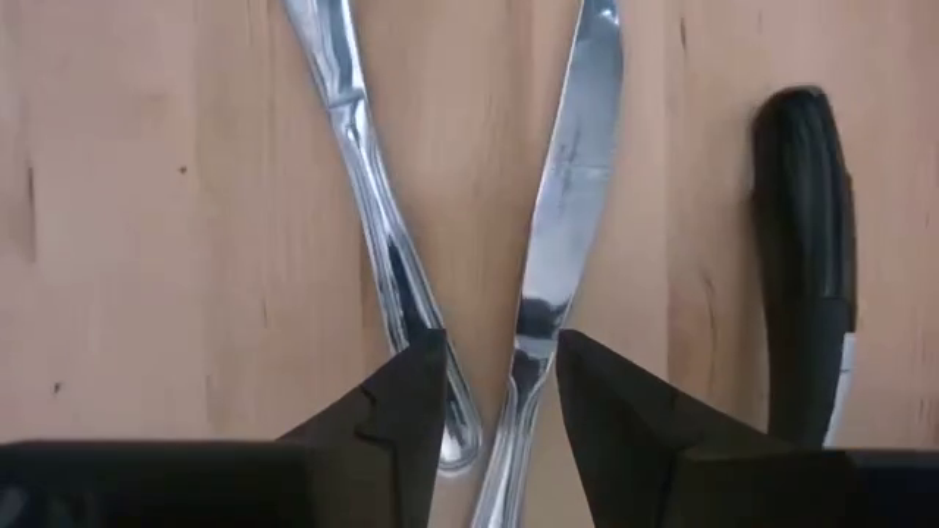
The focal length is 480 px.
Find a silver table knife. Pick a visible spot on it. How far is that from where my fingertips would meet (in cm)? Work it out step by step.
Where the fingertips would meet: at (511, 347), depth ≈ 10.9 cm
Silver table knife: at (568, 206), depth ≈ 13.7 cm
Forward = object depth - fingertip depth = 13.7 - 10.9 = 2.8 cm
Right of the fingertips ≈ 1.9 cm
Down from the fingertips ≈ -3.6 cm
Total distance = sqrt(forward^2 + right^2 + down^2) = sqrt(2.8^2 + 1.9^2 + (-3.6)^2) = 4.9 cm
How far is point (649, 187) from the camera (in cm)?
14.3
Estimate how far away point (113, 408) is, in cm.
13.8
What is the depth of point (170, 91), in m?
0.14
